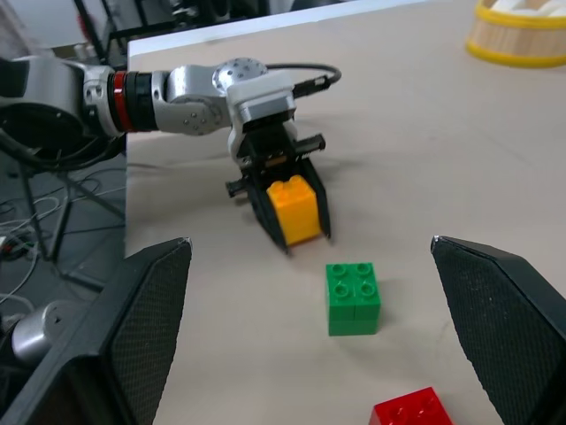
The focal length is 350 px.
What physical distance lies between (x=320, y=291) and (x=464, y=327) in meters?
0.17

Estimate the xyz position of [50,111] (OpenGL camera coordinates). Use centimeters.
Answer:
(-18.5, 8.3, -28.4)

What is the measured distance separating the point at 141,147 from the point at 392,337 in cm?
34.3

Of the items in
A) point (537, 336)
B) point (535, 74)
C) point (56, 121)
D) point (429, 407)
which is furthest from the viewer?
point (535, 74)

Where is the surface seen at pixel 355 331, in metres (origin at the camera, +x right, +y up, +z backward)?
(0.050, -0.075, -0.222)

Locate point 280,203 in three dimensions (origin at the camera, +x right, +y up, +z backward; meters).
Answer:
(0.003, 0.007, -0.267)

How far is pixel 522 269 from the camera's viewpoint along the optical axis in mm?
73

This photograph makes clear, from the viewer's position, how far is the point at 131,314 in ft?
0.21

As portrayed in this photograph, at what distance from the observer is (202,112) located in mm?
311

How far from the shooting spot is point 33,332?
36.6 cm

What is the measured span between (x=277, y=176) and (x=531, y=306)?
0.25m

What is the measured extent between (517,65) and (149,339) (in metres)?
0.59

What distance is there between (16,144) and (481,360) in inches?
14.50

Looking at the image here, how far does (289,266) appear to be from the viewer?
0.898ft

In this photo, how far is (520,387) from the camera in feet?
0.22

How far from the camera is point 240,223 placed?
31.3cm

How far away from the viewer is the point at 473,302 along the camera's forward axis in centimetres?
8.1

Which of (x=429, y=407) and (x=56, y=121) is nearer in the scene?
(x=429, y=407)

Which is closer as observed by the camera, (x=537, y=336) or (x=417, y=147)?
(x=537, y=336)

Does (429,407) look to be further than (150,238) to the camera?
No

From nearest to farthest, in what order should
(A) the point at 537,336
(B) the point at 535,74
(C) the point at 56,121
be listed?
1. (A) the point at 537,336
2. (C) the point at 56,121
3. (B) the point at 535,74

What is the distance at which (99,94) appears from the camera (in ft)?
1.00

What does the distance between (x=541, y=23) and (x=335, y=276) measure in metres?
0.48
